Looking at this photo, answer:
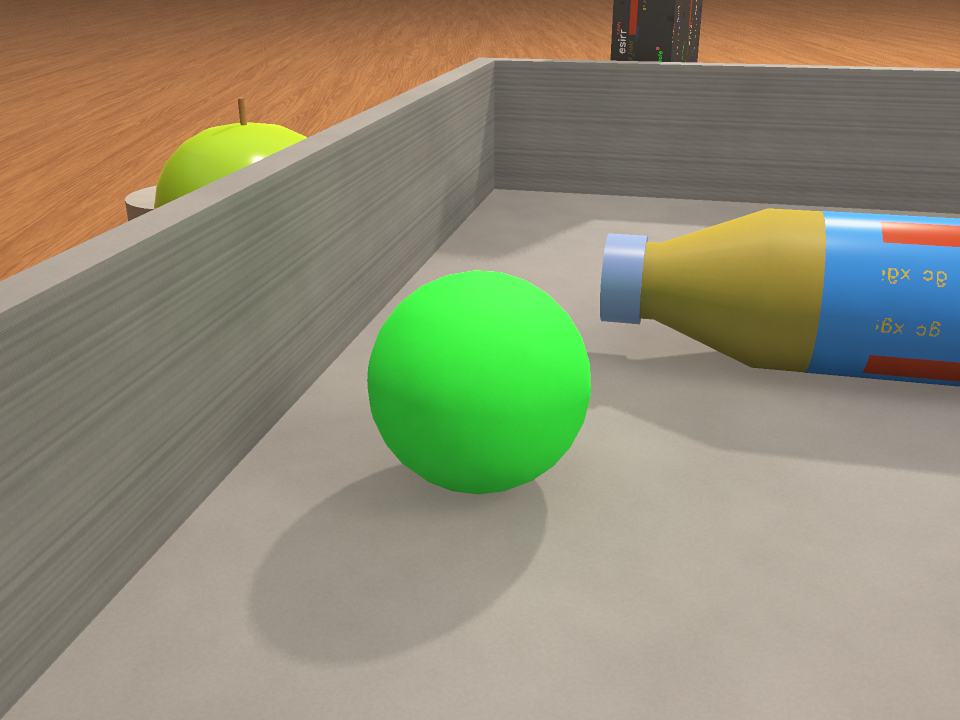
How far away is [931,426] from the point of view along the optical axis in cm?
27.6

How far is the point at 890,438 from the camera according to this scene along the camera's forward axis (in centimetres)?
26.9

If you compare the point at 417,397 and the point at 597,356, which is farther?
the point at 597,356

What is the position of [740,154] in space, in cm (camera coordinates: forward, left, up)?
(50.6, -14.1, 11.1)

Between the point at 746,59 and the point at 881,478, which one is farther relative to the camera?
the point at 746,59

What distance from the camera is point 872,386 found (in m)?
0.30

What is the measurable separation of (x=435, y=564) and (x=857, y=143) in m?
0.38

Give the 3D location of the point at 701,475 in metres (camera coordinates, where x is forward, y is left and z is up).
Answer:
(0.251, -0.059, -0.031)

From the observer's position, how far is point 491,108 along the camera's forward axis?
0.52 meters

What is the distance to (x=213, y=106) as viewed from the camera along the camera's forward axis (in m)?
0.85

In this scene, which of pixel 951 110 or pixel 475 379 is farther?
pixel 951 110

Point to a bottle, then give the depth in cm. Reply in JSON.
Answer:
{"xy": [802, 292], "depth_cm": 28.1}

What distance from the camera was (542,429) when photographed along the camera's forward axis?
0.22 m

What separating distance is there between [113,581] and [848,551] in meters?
0.17

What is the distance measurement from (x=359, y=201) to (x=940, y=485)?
0.20 metres

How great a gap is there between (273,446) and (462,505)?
0.205ft

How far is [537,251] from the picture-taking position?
1.425 feet

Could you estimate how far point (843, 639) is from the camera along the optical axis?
19.2 cm
